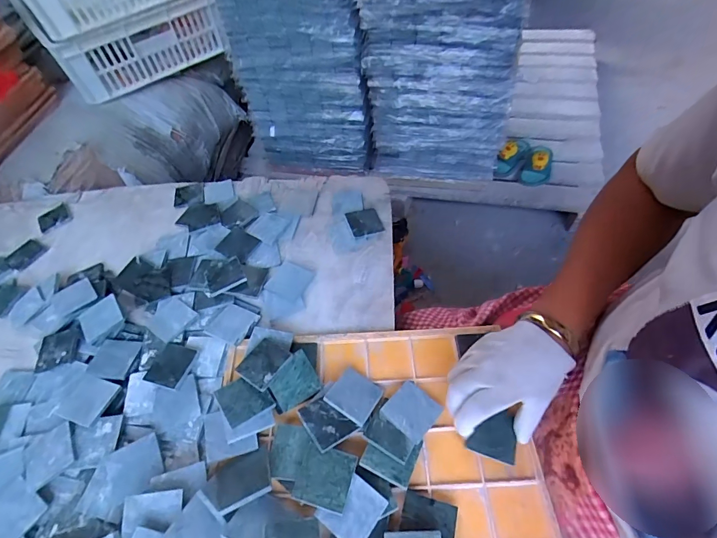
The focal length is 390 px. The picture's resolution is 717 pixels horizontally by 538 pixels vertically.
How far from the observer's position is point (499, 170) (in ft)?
4.11

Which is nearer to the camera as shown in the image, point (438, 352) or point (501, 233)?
point (438, 352)

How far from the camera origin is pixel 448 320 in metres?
0.54

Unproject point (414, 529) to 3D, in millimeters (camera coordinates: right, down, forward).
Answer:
(50, 233, 347)

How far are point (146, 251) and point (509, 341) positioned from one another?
0.53m

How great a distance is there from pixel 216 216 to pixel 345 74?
0.68 m

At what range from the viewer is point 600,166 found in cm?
119.6

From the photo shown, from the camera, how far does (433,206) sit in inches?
49.33

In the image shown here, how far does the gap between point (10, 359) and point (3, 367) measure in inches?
0.47

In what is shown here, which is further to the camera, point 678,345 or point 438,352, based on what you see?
point 438,352

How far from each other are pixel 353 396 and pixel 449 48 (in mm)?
888

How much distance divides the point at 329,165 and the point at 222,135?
0.34 meters

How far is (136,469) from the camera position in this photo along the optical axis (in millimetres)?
386

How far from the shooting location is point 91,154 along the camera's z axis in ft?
2.65

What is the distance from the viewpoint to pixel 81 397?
0.43m

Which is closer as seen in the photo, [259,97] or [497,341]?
[497,341]

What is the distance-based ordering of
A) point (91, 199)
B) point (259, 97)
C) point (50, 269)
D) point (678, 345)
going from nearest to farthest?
point (678, 345), point (50, 269), point (91, 199), point (259, 97)

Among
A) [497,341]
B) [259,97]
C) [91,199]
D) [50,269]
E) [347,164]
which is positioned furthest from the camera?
[347,164]

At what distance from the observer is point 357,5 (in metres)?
0.92

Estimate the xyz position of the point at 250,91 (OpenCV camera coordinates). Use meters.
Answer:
(-0.298, -0.492, 1.060)

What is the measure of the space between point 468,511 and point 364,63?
1026 mm

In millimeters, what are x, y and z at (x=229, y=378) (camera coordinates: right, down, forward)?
(-149, 126, 446)

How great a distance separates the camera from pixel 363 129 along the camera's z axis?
118.0cm
